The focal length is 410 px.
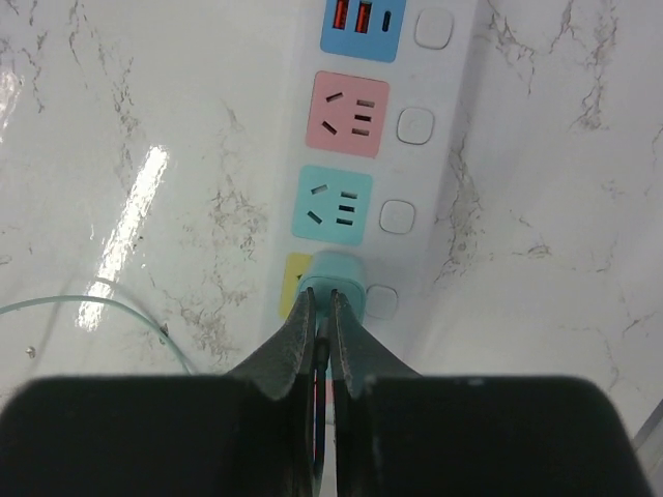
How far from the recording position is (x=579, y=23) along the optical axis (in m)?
0.202

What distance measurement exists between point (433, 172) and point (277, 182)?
8.4 centimetres

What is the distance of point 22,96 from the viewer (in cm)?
21.2

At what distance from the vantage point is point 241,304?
0.230 m

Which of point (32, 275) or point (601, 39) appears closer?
point (601, 39)

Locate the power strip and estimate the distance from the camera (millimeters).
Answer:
(440, 155), 214 millimeters

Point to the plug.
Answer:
[334,271]

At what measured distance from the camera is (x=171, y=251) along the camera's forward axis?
0.225 m

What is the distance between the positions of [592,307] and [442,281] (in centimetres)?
8.7

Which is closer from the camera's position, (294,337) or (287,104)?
(294,337)

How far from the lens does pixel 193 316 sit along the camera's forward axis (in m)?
0.232

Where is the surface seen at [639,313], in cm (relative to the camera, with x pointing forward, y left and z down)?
(22.8, -17.6, 3.6)

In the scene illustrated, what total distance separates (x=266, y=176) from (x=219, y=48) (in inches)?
2.73

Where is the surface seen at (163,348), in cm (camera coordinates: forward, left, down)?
(23.5, 9.7, 5.8)

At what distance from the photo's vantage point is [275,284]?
0.746ft

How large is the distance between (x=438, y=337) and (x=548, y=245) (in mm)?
79

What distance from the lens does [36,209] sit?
222 mm

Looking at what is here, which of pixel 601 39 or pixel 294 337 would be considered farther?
pixel 601 39

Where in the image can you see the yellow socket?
(291,287)

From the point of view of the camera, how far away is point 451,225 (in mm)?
221
